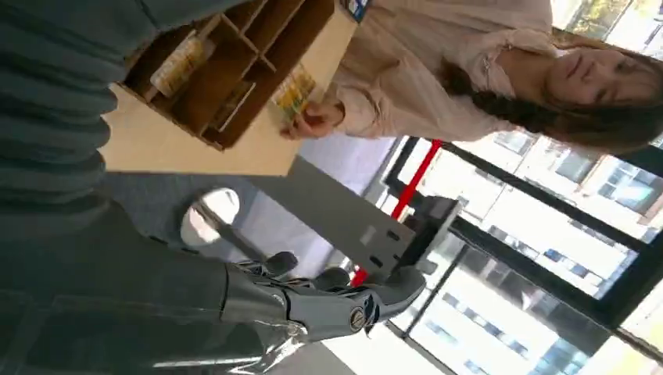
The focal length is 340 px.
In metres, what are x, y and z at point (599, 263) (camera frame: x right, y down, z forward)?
(2.271, 0.627, 2.843)

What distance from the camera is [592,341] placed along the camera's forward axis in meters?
2.92

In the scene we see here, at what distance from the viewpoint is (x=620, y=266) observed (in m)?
2.79

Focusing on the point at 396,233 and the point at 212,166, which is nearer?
the point at 212,166

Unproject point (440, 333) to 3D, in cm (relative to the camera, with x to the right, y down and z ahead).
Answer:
(109.2, 144.4, 338.8)

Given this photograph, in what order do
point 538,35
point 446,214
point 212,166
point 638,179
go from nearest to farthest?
point 212,166, point 538,35, point 446,214, point 638,179

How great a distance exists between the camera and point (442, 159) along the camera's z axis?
3.46 metres

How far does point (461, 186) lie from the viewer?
3.38 m

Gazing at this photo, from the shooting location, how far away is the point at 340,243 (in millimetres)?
1136

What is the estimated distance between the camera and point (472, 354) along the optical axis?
327.2 centimetres

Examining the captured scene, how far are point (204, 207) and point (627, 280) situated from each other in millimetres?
3304

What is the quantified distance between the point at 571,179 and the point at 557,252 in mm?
662

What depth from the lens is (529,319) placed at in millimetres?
3122

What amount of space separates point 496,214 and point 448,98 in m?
2.75

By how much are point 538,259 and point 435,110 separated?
2848 mm

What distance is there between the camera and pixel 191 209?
4.234ft

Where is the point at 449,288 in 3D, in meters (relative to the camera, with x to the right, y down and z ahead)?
(1.185, 1.000, 3.411)

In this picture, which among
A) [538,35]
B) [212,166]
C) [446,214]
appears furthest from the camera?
[446,214]

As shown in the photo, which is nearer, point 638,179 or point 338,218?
point 338,218

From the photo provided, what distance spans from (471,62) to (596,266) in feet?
9.72

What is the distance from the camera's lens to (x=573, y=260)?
2922 millimetres

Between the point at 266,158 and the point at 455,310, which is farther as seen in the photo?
the point at 455,310

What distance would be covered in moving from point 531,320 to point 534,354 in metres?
0.30
